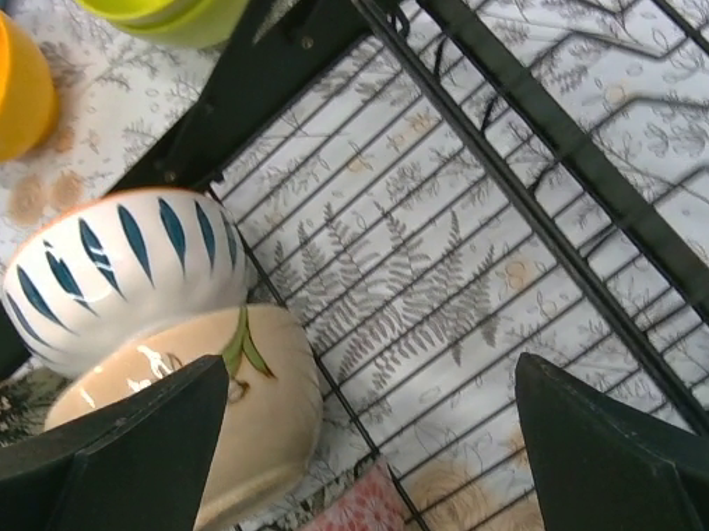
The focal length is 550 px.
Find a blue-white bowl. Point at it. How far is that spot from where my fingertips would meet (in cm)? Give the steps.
Where the fingertips would meet: pixel (370, 367), depth ≈ 14.9 cm
Blue-white bowl: pixel (133, 263), depth ≈ 22.1 cm
Ahead = object depth − fingertip depth = 22.1 − 14.9 = 7.2 cm
Right of the fingertips ≈ -9.6 cm
Down from the fingertips ≈ -3.3 cm
Straight-line distance = √(ahead² + right² + down²) = √(7.2² + (-9.6)² + (-3.3)²) = 12.4 cm
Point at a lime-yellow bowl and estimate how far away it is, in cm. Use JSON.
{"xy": [209, 24], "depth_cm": 29.4}
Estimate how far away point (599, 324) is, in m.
0.248
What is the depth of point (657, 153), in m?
0.247
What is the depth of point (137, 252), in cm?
22.3
